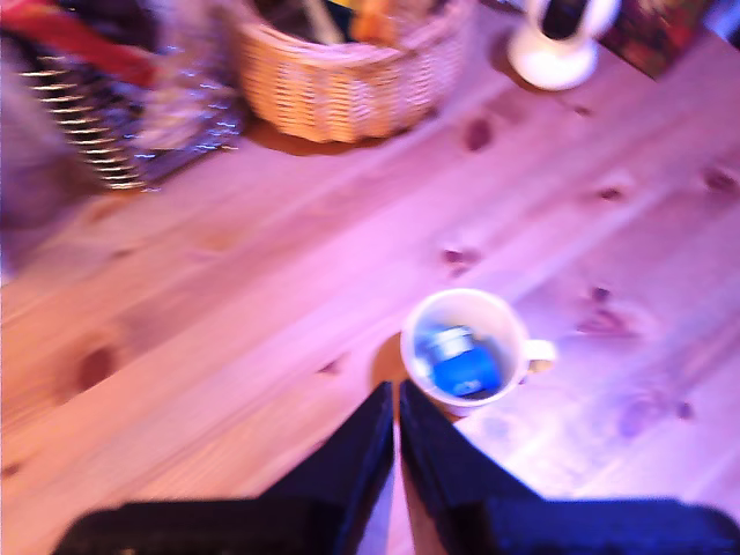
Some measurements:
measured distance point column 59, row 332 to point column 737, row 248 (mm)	588
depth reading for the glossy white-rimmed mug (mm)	373
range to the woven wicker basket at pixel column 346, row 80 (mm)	416
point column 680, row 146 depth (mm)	513
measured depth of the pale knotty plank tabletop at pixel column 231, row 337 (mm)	436
